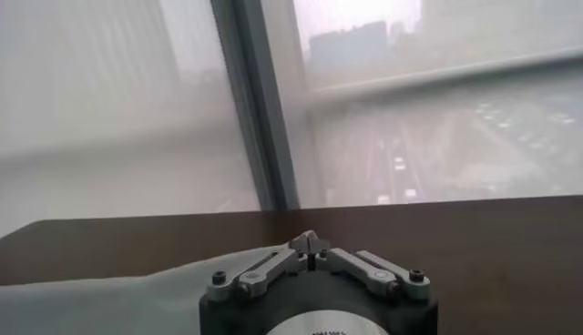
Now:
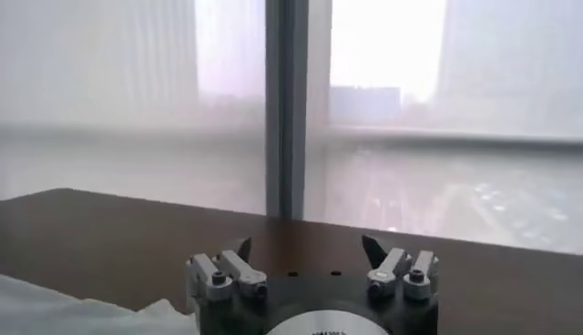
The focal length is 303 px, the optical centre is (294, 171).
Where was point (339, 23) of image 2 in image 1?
out of view
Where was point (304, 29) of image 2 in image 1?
out of view
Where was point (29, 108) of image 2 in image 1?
out of view
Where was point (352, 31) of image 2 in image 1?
out of view
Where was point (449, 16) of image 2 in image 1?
out of view
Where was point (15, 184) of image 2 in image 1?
out of view
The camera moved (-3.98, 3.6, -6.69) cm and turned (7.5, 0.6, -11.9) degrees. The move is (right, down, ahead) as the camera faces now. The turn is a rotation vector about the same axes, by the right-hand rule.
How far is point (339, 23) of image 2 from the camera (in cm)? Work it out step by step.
Match in image 1: out of view, so can't triangulate
Depth ≈ 62.6 cm
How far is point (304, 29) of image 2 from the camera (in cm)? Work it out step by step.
Match in image 1: out of view, so can't triangulate
Depth ≈ 63.8 cm
